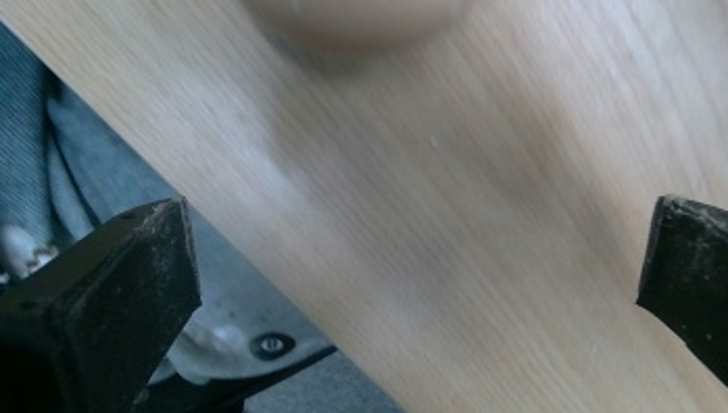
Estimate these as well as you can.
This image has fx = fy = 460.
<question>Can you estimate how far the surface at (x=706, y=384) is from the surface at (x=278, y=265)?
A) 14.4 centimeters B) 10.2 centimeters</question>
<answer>A</answer>
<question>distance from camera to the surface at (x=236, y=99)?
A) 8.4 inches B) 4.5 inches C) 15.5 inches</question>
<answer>B</answer>
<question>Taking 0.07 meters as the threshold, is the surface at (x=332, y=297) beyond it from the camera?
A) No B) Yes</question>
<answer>B</answer>
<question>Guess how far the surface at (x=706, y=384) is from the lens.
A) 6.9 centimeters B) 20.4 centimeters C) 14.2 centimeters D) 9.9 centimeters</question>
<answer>C</answer>
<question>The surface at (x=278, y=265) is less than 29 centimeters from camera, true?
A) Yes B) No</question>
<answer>A</answer>
